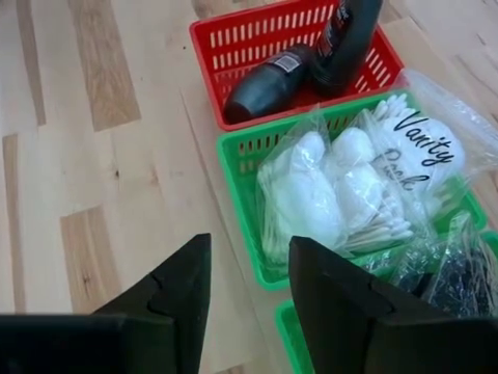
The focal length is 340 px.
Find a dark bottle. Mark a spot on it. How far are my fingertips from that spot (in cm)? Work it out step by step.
Where the fingertips would meet: at (250, 246), depth ~ 10.9 cm
Dark bottle: at (346, 37), depth ~ 25.1 cm
Ahead = object depth - fingertip depth = 25.1 - 10.9 = 14.2 cm
Right of the fingertips ~ 8.6 cm
Down from the fingertips ~ -13.1 cm
Total distance = sqrt(ahead**2 + right**2 + down**2) = sqrt(14.2**2 + 8.6**2 + (-13.1)**2) = 21.1 cm
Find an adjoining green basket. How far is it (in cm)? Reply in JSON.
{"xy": [246, 144], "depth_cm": 25.4}
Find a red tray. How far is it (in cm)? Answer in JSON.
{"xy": [240, 37], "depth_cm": 30.7}
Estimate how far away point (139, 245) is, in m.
0.28
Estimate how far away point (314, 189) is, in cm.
20.6
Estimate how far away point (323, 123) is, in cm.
24.8
